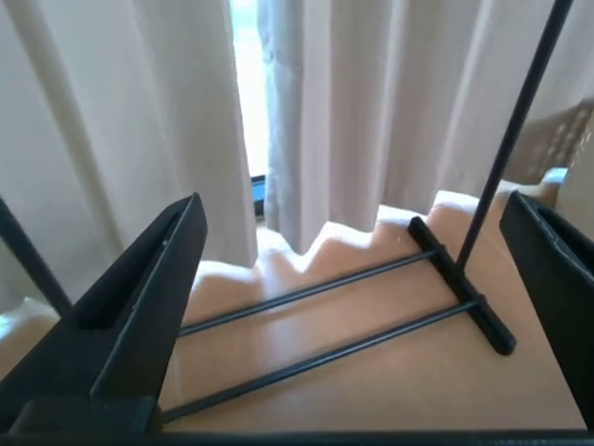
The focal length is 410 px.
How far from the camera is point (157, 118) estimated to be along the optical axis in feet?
2.399

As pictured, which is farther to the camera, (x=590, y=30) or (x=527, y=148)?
(x=527, y=148)

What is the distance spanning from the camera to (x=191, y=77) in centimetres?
68.5

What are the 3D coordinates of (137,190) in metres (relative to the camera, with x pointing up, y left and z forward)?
(0.061, 0.290, 0.770)

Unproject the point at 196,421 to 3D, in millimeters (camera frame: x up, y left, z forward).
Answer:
(-373, 189, 780)

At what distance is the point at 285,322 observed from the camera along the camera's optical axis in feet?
3.042

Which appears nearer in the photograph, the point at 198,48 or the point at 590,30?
the point at 198,48

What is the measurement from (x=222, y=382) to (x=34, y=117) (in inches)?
22.64

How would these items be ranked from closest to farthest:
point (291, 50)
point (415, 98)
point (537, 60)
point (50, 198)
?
point (537, 60)
point (291, 50)
point (50, 198)
point (415, 98)

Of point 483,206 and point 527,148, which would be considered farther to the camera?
point 527,148

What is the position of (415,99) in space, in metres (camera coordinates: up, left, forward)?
(0.269, -0.257, 0.872)

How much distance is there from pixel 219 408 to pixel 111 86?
1.984 feet

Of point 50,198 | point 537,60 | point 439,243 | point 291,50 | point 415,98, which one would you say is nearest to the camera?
point 537,60

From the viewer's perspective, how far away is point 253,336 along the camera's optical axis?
90.8cm

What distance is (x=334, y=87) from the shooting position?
0.798 m

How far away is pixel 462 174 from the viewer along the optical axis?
3.627 ft

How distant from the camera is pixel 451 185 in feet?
3.746

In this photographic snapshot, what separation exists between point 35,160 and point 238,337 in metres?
0.509

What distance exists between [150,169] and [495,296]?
81.3 cm

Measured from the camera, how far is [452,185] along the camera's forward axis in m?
1.141

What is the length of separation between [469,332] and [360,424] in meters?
0.322

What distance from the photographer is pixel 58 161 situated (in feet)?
2.355

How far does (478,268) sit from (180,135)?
30.36 inches
